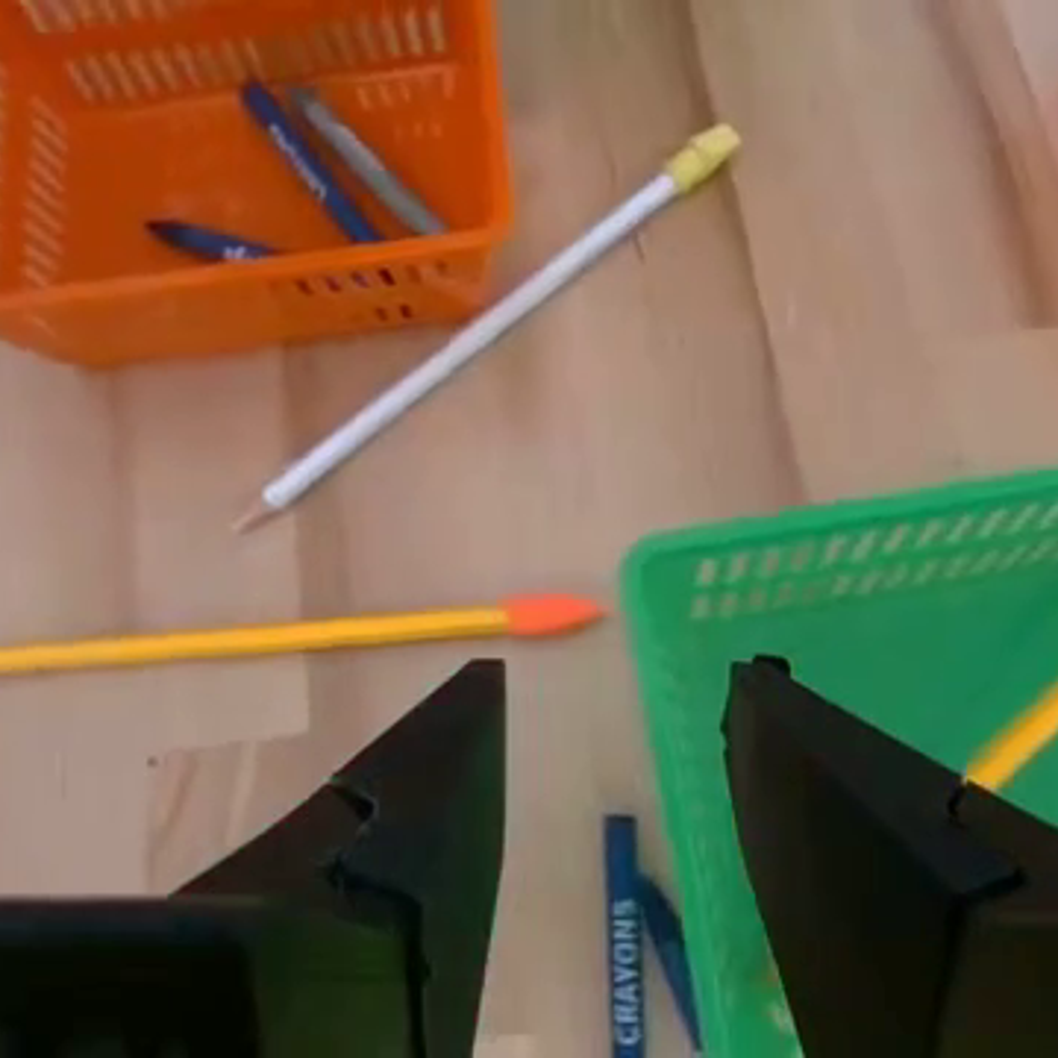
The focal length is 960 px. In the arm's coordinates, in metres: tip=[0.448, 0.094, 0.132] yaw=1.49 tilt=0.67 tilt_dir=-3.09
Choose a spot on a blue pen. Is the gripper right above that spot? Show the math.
Blue pen: pixel (630, 938)
Going straight down, the gripper lands at: (642, 767)
Gap right in the picture ≈ -0.005 m
Gap up in the picture ≈ -0.041 m
Picture right, in the arm's axes = (cos(yaw), sin(yaw)) = (cos(1.49), sin(1.49)) = (0.081, 0.997)
Picture up, in the arm's axes = (-sin(yaw), cos(yaw)) = (-0.997, 0.081)
Move = gap right · picture right + gap up · picture up = -0.005 · (0.081, 0.997) + (-0.041) · (-0.997, 0.081) = (0.040, -0.008) m
Target = tip + move = (0.448, 0.094) + (0.040, -0.008) = (0.488, 0.086) m
Length of the move = √(0.040² + (-0.008)²) = 0.041 m
Lined up (within 0.02 m)? 0.041 ≥ 0.02, so no
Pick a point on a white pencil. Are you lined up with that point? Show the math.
White pencil: pixel (489, 327)
Going straight down, the gripper lands at: (642, 767)
Gap right in the picture ≈ -0.040 m
Gap up in the picture ≈ 0.120 m
Picture right, in the arm's axes = (cos(yaw), sin(yaw)) = (cos(1.49), sin(1.49)) = (0.081, 0.997)
Picture up, in the arm's axes = (-sin(yaw), cos(yaw)) = (-0.997, 0.081)
Move = gap right · picture right + gap up · picture up = -0.040 · (0.081, 0.997) + 0.120 · (-0.997, 0.081) = (-0.123, -0.030) m
Target = tip + move = (0.448, 0.094) + (-0.123, -0.030) = (0.325, 0.064) m
Length of the move = √((-0.123)² + (-0.030)²) = 0.127 m
Lined up (within 0.02 m)? 0.127 ≥ 0.02, so no
